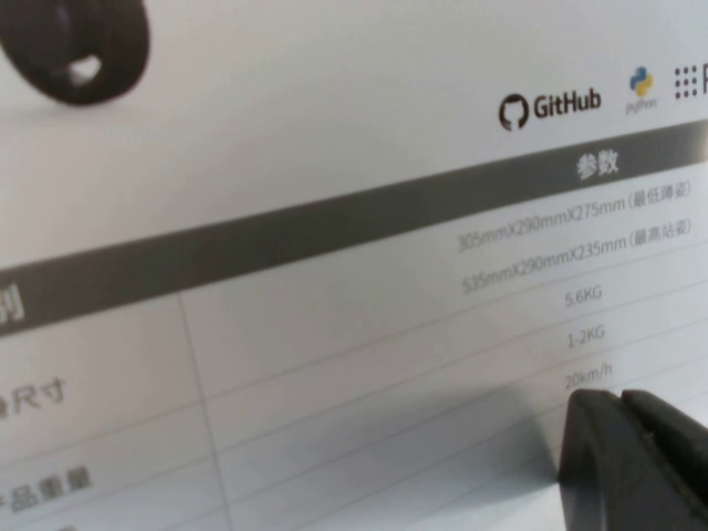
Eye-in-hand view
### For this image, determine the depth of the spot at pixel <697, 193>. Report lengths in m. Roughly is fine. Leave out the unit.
0.13

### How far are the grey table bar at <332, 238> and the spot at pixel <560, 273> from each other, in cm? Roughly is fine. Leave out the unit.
4

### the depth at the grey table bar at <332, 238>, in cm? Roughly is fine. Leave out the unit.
10

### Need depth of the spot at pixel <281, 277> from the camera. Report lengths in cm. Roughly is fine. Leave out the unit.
10

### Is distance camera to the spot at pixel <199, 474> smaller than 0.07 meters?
No.

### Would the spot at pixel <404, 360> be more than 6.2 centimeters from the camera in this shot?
Yes.

